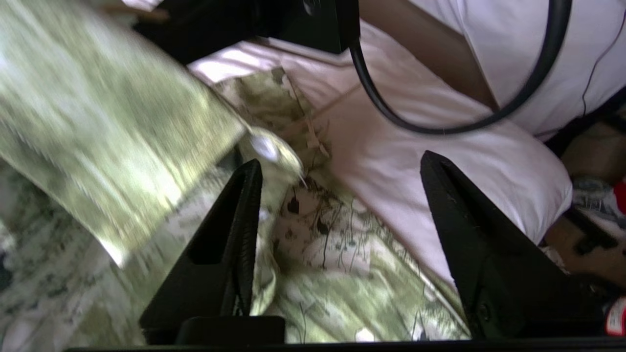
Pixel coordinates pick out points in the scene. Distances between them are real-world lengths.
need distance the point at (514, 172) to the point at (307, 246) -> roughly 31.5 cm
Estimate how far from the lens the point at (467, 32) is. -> roughly 90.4 cm
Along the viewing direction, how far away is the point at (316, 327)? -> roughly 33.8 cm
